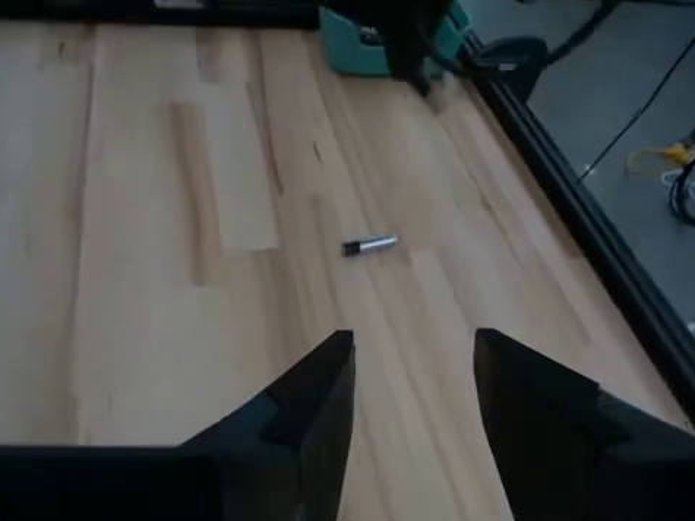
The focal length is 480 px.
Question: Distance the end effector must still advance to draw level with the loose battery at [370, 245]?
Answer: 251 millimetres

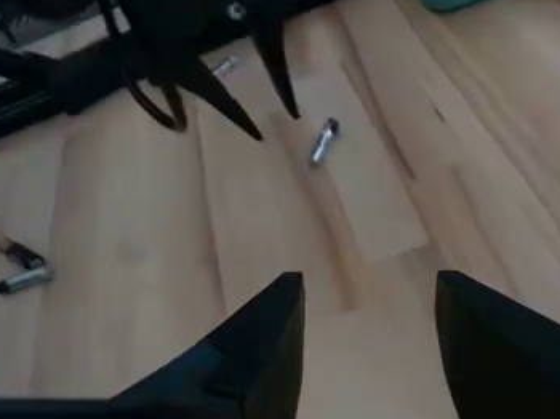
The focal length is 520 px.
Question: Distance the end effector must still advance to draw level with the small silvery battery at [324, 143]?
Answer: 287 millimetres

